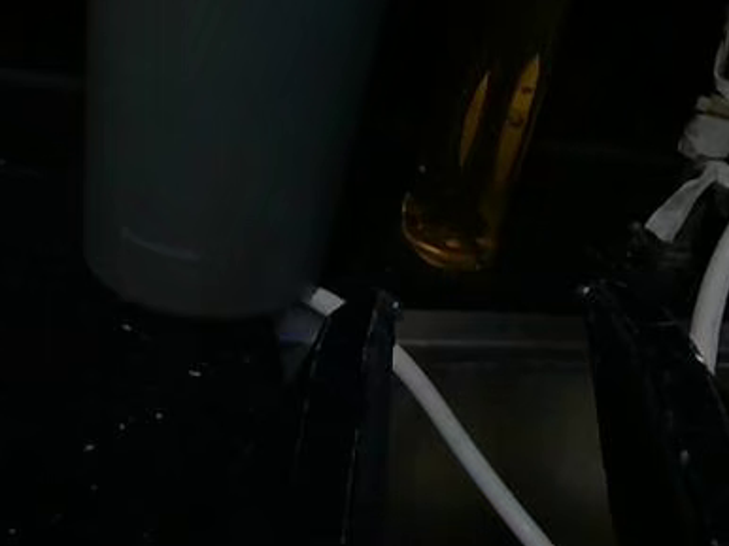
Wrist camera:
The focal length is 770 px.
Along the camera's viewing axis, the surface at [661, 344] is 85 mm out.
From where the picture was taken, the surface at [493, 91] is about 367 mm away.
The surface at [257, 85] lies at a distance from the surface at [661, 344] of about 217 mm.
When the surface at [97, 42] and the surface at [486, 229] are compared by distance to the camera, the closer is the surface at [97, 42].
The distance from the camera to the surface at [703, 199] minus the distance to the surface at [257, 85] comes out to 150 mm.
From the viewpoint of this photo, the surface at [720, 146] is 421 mm away.
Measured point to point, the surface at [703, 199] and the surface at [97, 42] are 329 mm apart.
